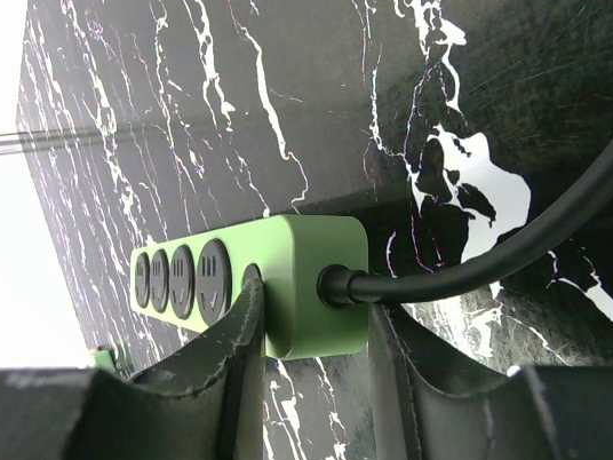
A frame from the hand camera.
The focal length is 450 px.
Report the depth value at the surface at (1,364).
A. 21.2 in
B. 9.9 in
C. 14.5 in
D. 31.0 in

D

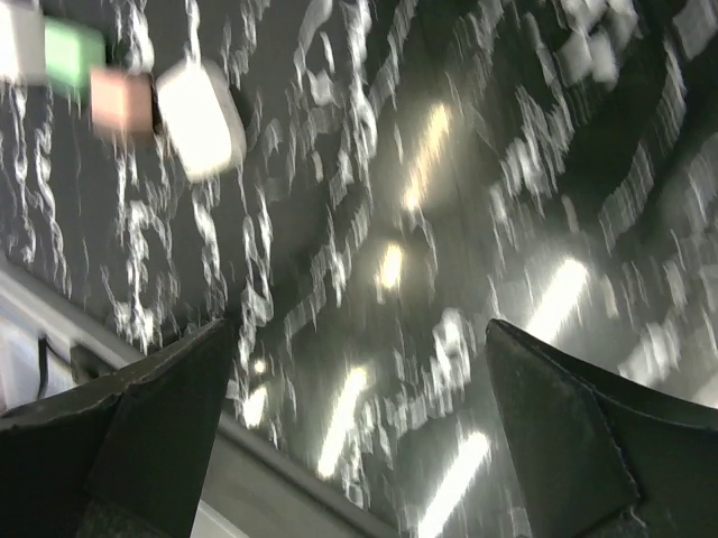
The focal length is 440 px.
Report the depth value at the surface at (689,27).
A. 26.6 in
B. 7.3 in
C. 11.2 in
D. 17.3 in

B

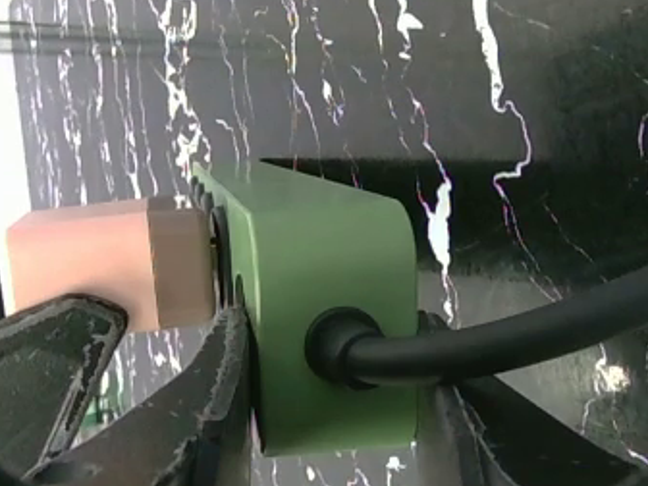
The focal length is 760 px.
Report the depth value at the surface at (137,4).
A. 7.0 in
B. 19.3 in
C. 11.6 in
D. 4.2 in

B

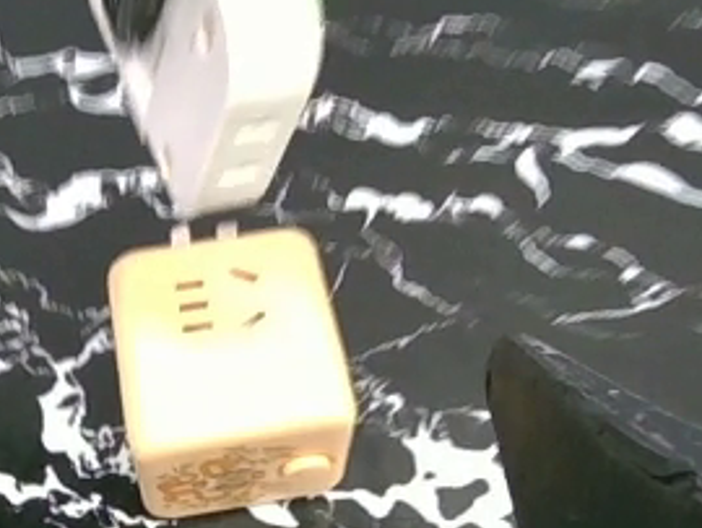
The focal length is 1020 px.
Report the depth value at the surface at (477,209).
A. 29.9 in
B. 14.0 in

B

